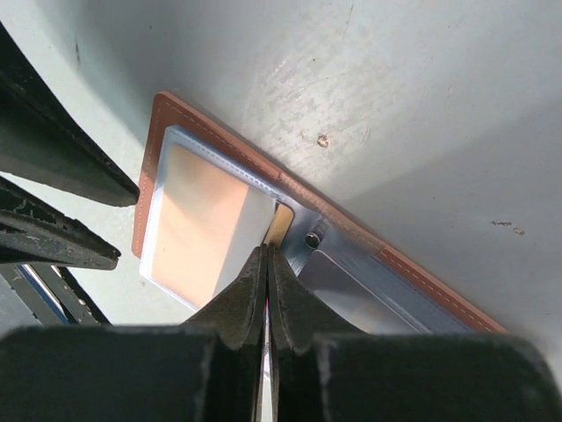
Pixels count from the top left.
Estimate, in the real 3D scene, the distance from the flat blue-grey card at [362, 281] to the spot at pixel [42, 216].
around 10.2 cm
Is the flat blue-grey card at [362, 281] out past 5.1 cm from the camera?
yes
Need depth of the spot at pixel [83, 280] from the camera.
around 27.8 cm
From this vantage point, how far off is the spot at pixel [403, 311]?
around 12.1 cm
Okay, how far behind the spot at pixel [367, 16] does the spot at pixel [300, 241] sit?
around 4.4 cm
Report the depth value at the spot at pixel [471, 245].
around 11.4 cm
